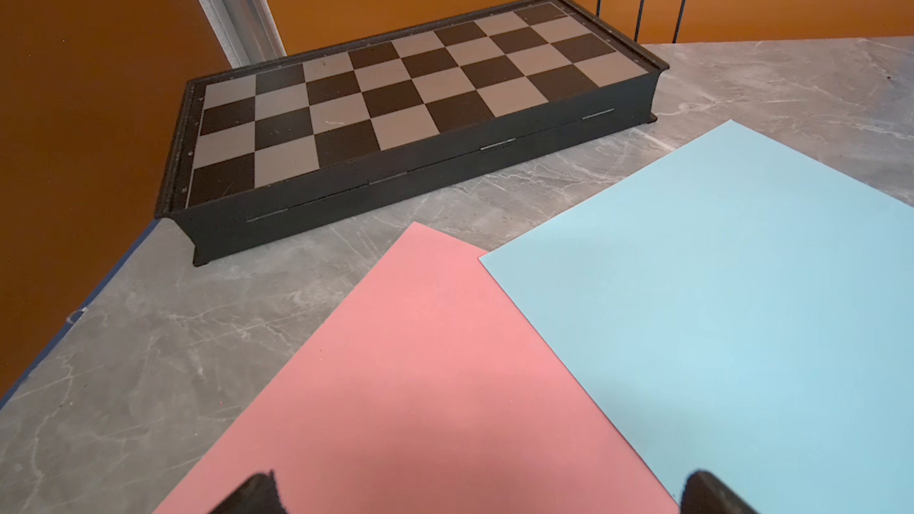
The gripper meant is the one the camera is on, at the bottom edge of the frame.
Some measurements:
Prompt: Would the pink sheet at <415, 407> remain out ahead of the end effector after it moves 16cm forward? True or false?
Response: False.

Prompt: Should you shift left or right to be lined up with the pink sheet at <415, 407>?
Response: Hmm, left.

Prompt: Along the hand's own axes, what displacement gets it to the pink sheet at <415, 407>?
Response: Move the gripper 2.9cm to the left, 4.8cm down and 7.2cm forward.

